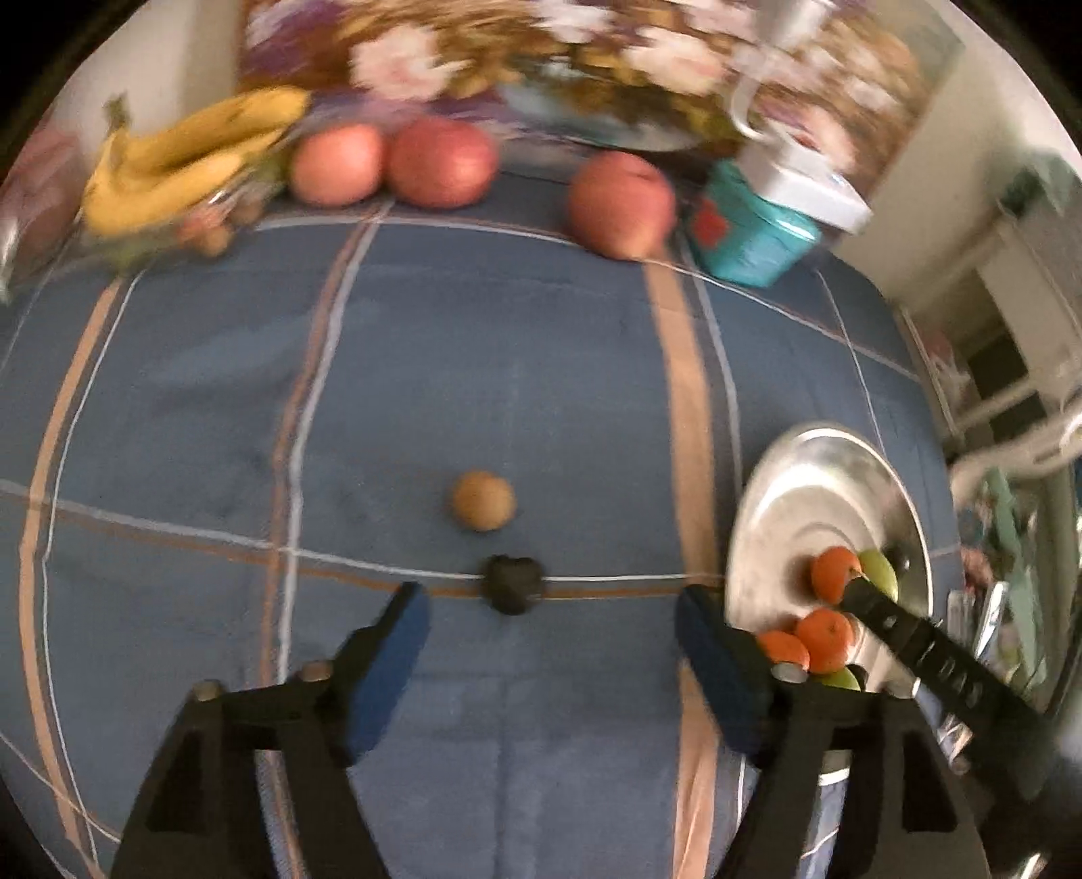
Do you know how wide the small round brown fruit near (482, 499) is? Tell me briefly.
The small round brown fruit near (482, 499): about 0.026 meters.
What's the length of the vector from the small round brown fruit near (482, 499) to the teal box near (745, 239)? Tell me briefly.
It's about 0.258 meters.
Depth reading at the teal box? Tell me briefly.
Its depth is about 0.241 meters.
